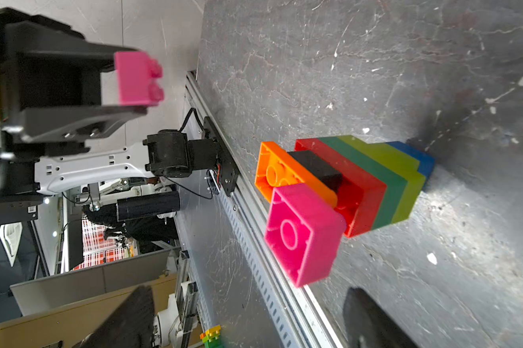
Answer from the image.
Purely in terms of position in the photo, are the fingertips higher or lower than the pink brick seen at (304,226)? Lower.
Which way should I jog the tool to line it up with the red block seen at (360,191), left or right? Right.
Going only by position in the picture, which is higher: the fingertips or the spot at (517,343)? The fingertips.
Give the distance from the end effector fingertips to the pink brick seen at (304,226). 4.2 cm.
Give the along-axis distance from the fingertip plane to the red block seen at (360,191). 6.5 cm.
